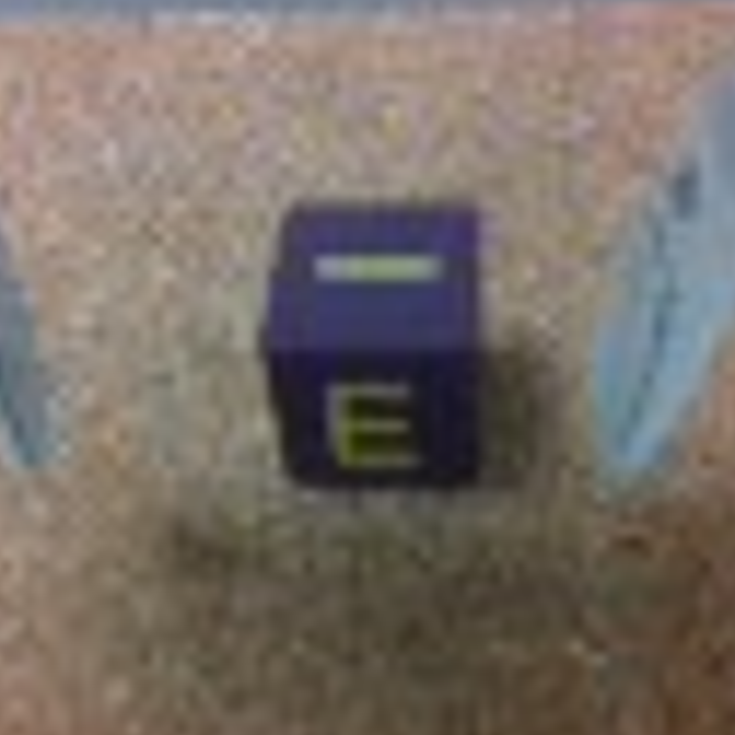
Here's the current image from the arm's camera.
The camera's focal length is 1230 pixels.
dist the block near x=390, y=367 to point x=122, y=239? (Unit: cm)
9.9 centimetres

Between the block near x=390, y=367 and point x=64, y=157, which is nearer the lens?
the block near x=390, y=367

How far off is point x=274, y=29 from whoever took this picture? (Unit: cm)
31.7 centimetres

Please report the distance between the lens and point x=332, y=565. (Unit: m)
0.210 metres

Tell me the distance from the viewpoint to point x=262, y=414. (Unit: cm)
23.4 centimetres

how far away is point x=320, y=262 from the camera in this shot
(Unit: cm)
20.4 centimetres

